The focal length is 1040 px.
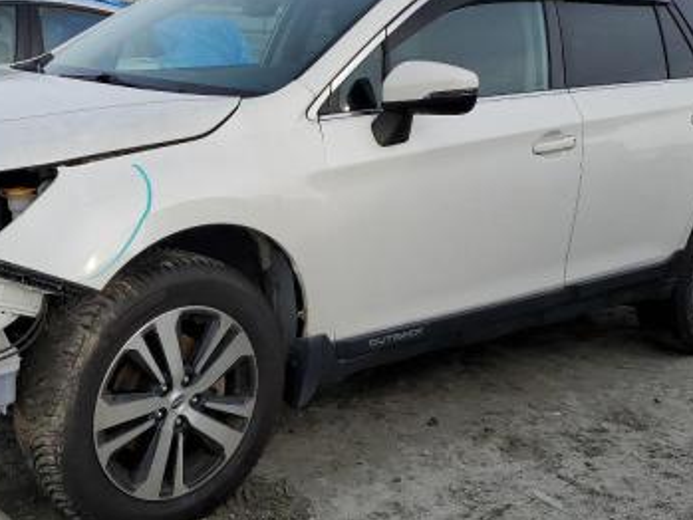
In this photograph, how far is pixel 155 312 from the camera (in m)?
2.93

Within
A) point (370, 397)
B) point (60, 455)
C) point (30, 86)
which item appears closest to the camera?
point (60, 455)

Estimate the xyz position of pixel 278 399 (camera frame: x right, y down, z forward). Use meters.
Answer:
(-0.22, 0.45, 3.35)

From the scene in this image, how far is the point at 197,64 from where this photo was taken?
12.1 ft

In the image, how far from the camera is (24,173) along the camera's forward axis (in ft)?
9.60

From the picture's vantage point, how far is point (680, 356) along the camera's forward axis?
5.37 m

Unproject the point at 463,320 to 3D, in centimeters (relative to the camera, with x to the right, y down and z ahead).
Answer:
(44, 23, 396)

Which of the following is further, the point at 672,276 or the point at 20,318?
the point at 672,276

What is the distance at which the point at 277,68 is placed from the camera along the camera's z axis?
137 inches

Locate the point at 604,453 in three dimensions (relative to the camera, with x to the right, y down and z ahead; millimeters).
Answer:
(992, 747, 4117)

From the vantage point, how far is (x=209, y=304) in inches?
120

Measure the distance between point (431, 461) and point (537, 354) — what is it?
150 centimetres

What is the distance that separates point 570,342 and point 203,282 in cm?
294

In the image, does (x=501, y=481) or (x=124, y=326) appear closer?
(x=124, y=326)

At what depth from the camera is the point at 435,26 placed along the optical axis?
3.78 meters

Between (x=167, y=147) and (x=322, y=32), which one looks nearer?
(x=167, y=147)

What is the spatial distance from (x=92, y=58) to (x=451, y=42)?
139cm

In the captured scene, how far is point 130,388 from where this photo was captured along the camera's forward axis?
3.00 meters

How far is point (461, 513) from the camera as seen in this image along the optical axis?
352cm

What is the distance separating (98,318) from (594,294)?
8.10ft

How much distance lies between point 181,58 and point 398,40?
795 millimetres

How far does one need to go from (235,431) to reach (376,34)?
1425mm

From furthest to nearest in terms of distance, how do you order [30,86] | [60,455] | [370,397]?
[370,397] > [30,86] > [60,455]
